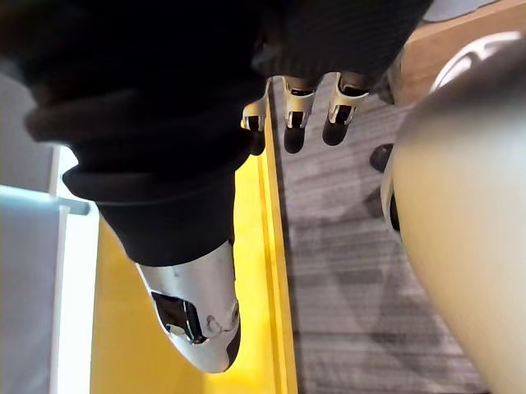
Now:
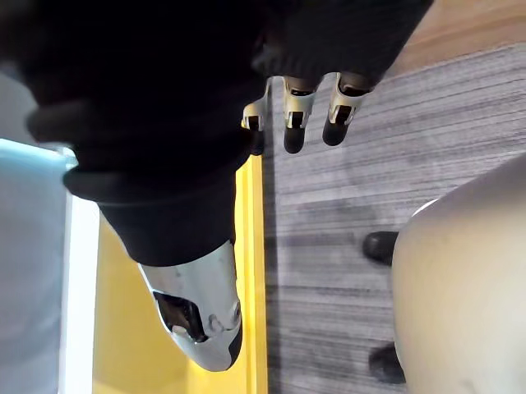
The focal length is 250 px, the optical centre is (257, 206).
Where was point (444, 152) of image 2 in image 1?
hidden
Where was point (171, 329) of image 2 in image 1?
on the gripper
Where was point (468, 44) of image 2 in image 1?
hidden
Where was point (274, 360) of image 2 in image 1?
out of view
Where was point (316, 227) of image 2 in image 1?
[342, 272]
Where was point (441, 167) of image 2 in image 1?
hidden
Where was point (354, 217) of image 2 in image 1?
[385, 260]
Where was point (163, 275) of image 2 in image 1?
on the gripper
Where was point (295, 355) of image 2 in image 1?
out of view
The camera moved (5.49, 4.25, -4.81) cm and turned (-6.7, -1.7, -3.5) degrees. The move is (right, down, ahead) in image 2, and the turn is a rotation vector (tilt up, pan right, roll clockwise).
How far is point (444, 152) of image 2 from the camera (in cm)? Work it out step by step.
Same point in image 1: hidden, so can't triangulate
Estimated depth: about 52.2 cm
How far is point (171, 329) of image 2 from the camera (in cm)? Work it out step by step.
Same point in image 1: it moves with the camera, so can't triangulate
Estimated depth: about 6.4 cm
